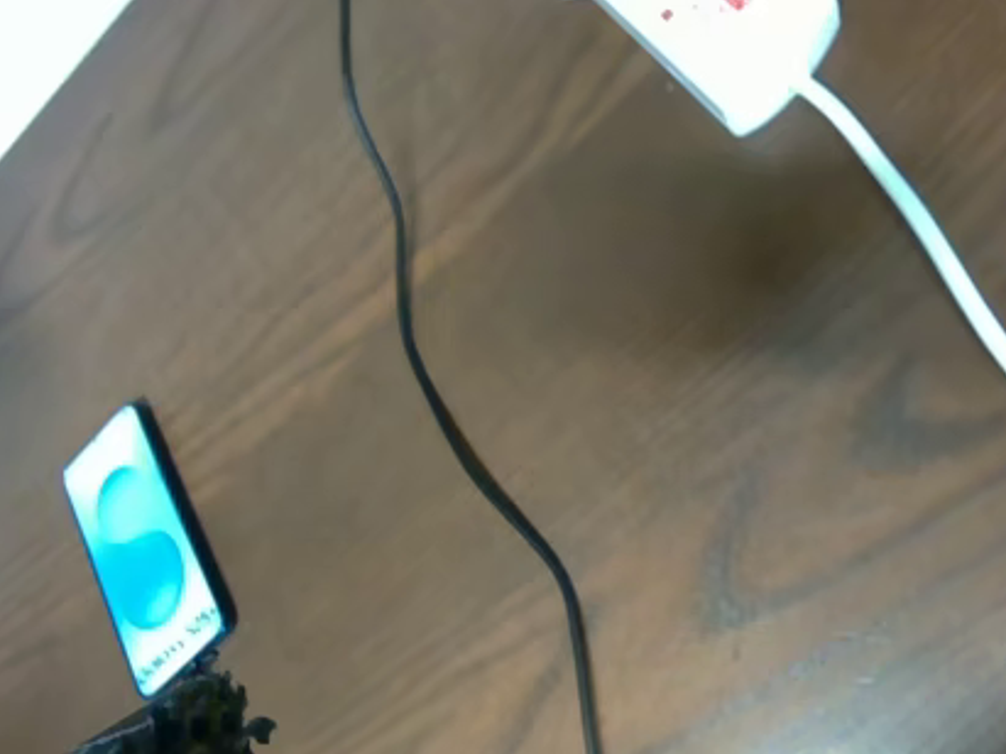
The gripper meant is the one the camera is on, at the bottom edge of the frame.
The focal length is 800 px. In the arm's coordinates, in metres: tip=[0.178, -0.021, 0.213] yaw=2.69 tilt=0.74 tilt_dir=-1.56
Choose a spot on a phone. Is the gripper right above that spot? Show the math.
Phone: pixel (152, 559)
Going straight down, the gripper lands at: (835, 647)
Error right in the picture ≈ -0.356 m
Error up in the picture ≈ 0.041 m
Picture right, in the arm's axes = (cos(yaw), sin(yaw)) = (cos(2.69), sin(2.69)) = (-0.900, 0.436)
Picture up, in the arm's axes = (-sin(yaw), cos(yaw)) = (-0.436, -0.900)
Move = error right * picture right + error up * picture up = -0.356 * (-0.900, 0.436) + 0.041 * (-0.436, -0.900) = (0.303, -0.192) m
New position = tip + move = (0.178, -0.021) + (0.303, -0.192) = (0.481, -0.213) m
Length of the move = sqrt(0.303^2 + (-0.192)^2) = 0.359 m
Lined up (within 0.02 m)? 0.359 >= 0.02, so no
